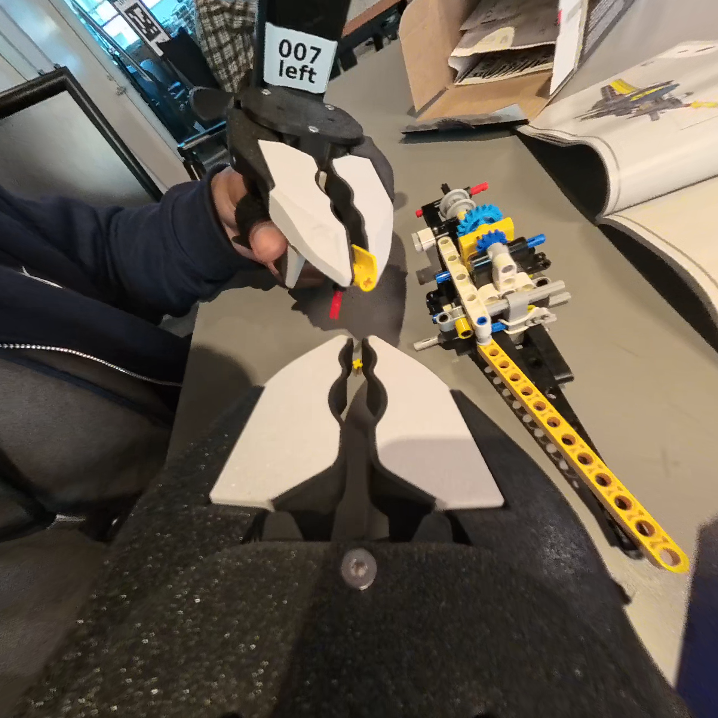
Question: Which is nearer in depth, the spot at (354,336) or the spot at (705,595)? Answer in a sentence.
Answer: Comparing the spot at (354,336) and the spot at (705,595), the smaller distance from the camera belongs to the spot at (705,595).

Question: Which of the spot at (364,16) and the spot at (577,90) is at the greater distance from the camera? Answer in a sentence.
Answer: Between the spot at (364,16) and the spot at (577,90), the more distant from the lens is the spot at (364,16).

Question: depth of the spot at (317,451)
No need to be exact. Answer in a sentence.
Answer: The spot at (317,451) appears at a camera distance of 3 inches.

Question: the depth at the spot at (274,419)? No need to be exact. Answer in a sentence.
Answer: Along the camera's viewing axis, the spot at (274,419) is 3 inches out.

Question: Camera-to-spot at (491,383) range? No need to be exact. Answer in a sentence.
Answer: From the viewpoint of this photo, the spot at (491,383) is 6 inches away.

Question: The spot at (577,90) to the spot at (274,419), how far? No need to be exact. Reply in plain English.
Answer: Straight-line distance, the spot at (577,90) to the spot at (274,419): 15 inches.

